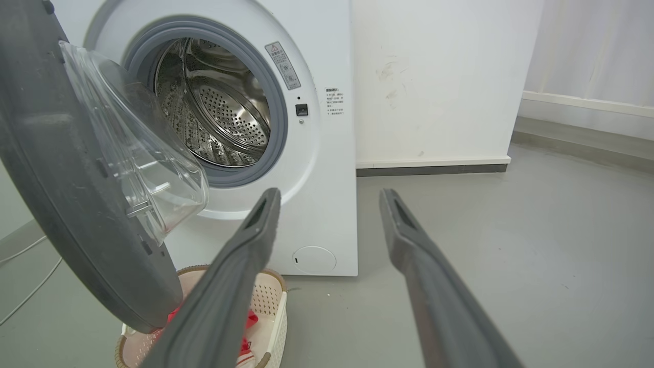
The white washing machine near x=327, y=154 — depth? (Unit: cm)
The white washing machine near x=327, y=154 appears at a camera distance of 50.6 cm.

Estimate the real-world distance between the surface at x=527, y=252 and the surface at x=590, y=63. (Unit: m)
Between the surface at x=527, y=252 and the surface at x=590, y=63, the distance is 1.215 m.

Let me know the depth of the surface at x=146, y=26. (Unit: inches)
Measured from the camera, the surface at x=146, y=26 is 17.3 in away.

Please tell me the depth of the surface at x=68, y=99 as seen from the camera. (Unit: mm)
Looking through the camera, the surface at x=68, y=99 is about 185 mm away.

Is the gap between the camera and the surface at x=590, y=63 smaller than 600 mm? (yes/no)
No

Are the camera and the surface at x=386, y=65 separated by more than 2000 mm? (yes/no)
No

